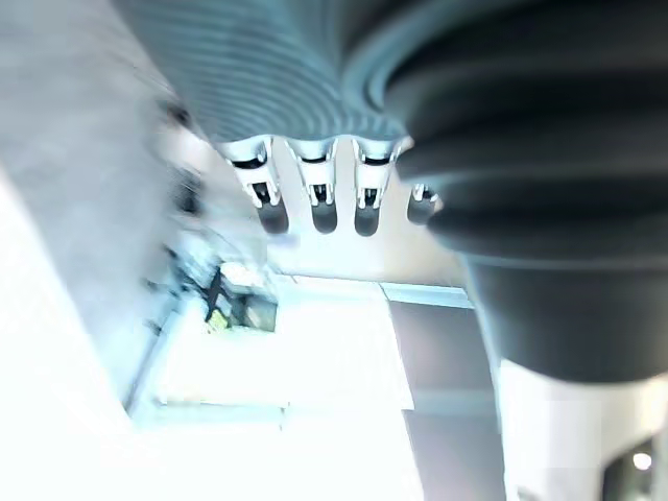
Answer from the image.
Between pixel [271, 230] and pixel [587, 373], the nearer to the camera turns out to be pixel [587, 373].
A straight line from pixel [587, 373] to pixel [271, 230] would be 129 millimeters long.
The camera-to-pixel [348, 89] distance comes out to 70 millimeters.
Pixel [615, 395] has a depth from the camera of 68 millimeters.
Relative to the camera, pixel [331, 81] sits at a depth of 71 millimeters.
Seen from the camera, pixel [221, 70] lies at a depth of 71 millimeters.
